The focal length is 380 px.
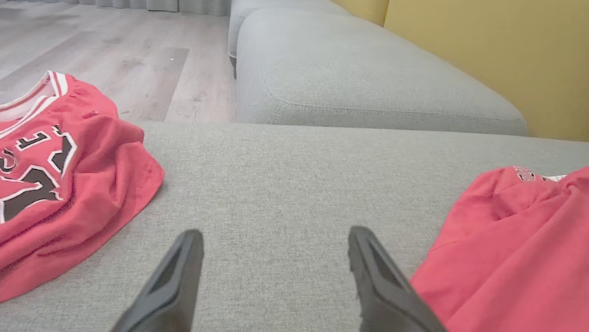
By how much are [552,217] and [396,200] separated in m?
0.11

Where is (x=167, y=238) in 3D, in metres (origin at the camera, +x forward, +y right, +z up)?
(0.259, -0.091, -0.052)

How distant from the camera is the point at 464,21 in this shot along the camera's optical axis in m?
1.13

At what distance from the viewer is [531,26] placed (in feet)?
2.90

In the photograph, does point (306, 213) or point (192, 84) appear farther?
point (192, 84)

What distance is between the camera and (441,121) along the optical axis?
74.4cm

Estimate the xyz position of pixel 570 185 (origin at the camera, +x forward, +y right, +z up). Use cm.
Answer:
(31.2, 22.5, -1.6)

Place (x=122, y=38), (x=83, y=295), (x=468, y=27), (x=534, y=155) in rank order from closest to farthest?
(x=83, y=295), (x=534, y=155), (x=468, y=27), (x=122, y=38)

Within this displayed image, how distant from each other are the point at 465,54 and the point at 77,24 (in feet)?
8.68

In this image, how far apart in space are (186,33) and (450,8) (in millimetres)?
2050

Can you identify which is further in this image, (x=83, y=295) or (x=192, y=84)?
(x=192, y=84)

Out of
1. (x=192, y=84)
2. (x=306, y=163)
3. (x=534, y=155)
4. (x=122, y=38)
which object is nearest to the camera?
(x=306, y=163)

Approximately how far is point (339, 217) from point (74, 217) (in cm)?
19.1

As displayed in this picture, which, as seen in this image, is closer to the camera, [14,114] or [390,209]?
[390,209]

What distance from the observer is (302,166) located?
0.37 meters

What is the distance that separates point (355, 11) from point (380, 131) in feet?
5.52

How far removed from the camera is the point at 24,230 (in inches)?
8.57

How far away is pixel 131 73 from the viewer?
1.82 meters

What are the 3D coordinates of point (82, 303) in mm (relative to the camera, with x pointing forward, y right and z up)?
(206, -125, -80)

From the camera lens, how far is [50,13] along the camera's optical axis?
9.657 ft

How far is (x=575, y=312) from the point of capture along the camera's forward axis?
0.20 metres

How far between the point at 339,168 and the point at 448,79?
61.2cm

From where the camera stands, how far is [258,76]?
855mm
